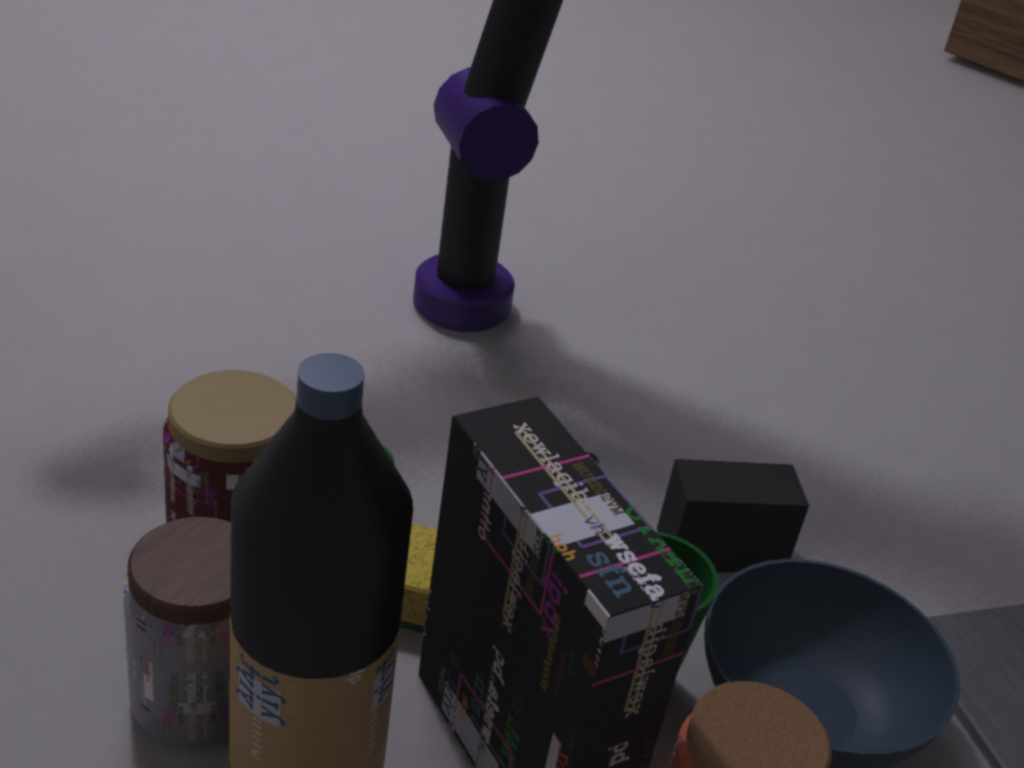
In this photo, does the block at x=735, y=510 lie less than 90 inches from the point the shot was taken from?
Yes
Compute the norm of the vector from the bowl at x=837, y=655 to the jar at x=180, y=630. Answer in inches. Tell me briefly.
They're about 17.8 inches apart.
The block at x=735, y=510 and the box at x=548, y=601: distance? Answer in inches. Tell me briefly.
It comes to 12.0 inches.
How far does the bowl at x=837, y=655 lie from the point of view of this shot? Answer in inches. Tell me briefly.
Looks like 35.5 inches.
